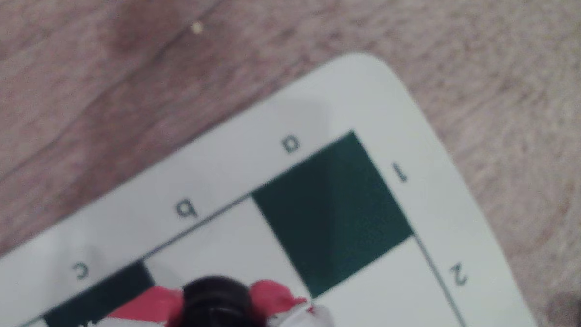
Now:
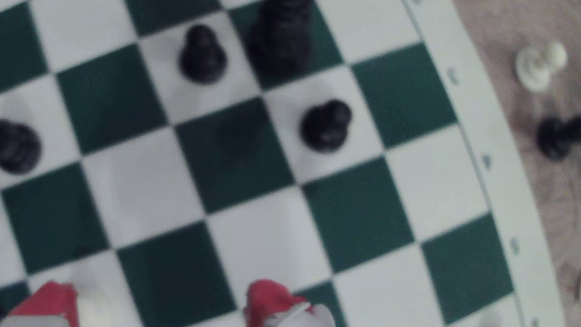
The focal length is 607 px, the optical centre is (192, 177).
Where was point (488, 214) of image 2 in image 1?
out of view
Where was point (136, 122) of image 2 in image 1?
out of view
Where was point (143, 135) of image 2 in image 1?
out of view
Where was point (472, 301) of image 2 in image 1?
out of view
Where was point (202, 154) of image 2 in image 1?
out of view
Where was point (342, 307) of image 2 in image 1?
out of view
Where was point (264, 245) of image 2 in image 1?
out of view
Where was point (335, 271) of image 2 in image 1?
out of view
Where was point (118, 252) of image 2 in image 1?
out of view
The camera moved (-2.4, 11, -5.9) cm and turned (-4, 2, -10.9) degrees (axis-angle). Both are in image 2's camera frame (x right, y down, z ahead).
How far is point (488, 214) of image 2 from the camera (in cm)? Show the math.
Same point in image 1: out of view, so can't triangulate
Estimated depth ≈ 21.9 cm
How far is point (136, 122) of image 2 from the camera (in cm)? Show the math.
Same point in image 1: out of view, so can't triangulate
Estimated depth ≈ 23.1 cm
